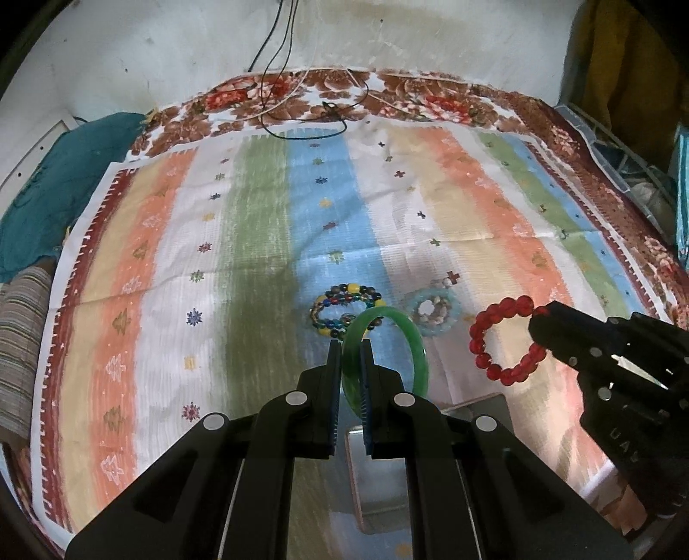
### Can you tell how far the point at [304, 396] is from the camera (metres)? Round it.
Around 0.08 m.

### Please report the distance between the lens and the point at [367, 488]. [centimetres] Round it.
Around 19 cm.

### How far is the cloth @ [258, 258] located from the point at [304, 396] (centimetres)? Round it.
Around 29 cm.

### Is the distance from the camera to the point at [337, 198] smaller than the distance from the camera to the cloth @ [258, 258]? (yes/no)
No.

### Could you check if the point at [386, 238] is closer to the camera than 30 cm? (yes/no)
No.

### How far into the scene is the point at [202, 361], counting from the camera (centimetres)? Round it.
Around 25 cm.

